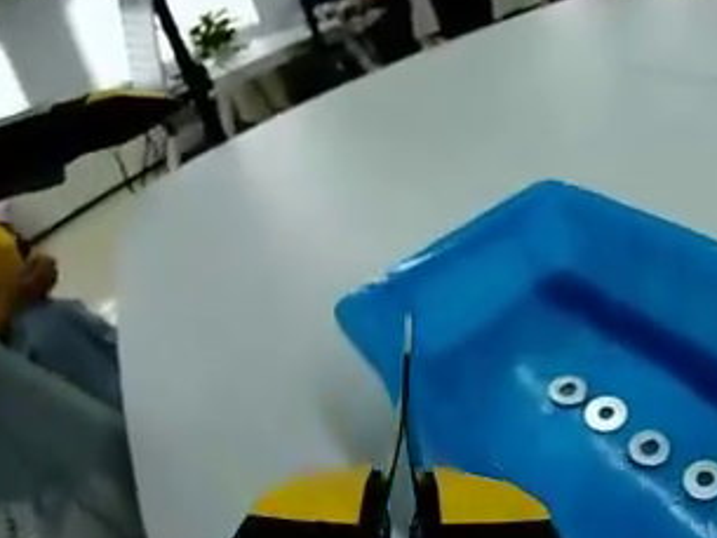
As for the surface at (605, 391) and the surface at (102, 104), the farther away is the surface at (102, 104).
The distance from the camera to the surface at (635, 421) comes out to 159 millimeters.
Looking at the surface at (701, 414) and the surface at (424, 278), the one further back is the surface at (424, 278).
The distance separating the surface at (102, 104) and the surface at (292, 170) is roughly 328 millimeters.
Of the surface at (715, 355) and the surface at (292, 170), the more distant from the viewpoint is the surface at (292, 170).
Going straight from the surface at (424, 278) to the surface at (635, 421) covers 106 millimeters.
